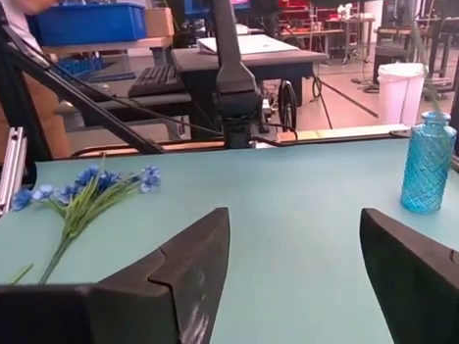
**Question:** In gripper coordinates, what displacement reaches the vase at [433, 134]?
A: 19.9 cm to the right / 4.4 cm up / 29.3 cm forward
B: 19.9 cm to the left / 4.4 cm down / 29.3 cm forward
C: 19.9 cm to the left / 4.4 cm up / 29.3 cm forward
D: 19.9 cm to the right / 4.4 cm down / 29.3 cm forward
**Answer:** D

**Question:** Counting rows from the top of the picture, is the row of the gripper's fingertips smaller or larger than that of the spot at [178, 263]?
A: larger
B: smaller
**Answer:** B

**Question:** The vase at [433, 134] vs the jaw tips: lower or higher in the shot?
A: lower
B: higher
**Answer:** B

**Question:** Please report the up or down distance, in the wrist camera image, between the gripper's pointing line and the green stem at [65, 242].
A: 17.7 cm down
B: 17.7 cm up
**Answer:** A

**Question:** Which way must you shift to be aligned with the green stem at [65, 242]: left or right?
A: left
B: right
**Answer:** A

